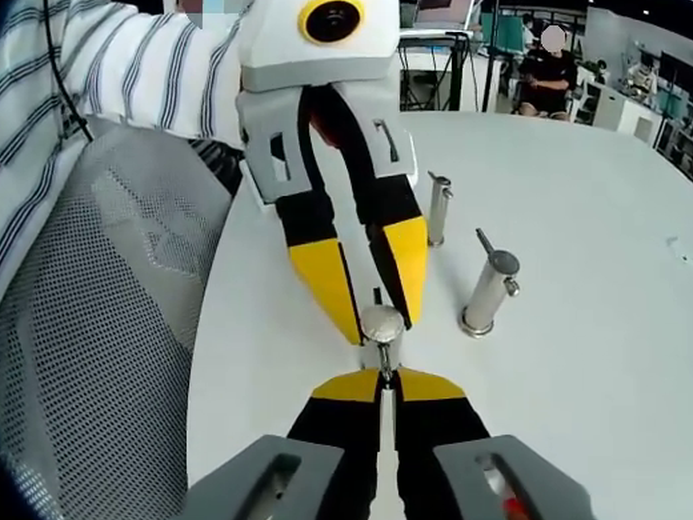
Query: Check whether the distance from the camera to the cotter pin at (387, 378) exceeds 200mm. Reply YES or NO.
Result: NO
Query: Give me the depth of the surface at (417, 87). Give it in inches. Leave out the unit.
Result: 87.8
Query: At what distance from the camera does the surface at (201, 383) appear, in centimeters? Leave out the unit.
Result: 16.6
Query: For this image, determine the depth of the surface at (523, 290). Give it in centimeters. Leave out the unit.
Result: 19.5
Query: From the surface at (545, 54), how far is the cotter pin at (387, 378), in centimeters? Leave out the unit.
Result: 229.3
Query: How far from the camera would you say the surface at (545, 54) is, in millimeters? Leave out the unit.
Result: 1206
